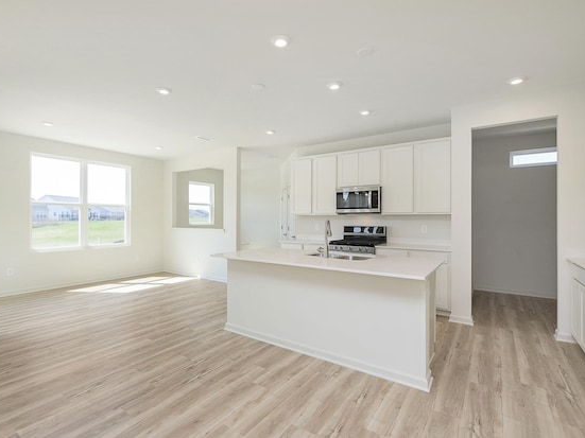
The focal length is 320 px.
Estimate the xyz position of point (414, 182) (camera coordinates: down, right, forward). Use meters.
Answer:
(-0.51, 1.71, 4.58)

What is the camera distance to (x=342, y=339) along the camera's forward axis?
9.32 ft

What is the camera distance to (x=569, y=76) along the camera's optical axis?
3.21 m

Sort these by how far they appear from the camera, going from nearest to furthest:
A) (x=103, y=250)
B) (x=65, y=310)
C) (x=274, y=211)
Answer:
(x=65, y=310), (x=103, y=250), (x=274, y=211)

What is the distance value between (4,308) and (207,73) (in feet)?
14.2

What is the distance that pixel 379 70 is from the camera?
2.97m

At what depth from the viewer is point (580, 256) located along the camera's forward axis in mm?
3388

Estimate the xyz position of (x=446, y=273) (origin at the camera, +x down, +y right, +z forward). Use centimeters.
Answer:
(70, 197, 418)

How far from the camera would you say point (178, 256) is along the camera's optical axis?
704 cm

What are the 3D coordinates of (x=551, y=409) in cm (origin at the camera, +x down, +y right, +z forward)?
(128, 172, 222)

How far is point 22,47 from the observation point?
2.42 meters

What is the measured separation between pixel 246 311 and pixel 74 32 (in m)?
2.91

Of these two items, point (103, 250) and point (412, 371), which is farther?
point (103, 250)

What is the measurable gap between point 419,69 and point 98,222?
613 cm

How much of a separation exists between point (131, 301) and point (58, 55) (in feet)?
11.2

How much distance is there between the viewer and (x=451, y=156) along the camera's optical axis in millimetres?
4052

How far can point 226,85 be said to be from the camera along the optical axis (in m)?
3.22

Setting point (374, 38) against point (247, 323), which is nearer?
point (374, 38)

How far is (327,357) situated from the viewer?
2.89 m

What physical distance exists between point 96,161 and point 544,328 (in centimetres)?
749

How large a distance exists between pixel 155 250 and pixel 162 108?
4237 millimetres

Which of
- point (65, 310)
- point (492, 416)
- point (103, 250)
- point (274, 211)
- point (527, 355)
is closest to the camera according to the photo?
point (492, 416)

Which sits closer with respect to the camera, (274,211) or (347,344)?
(347,344)
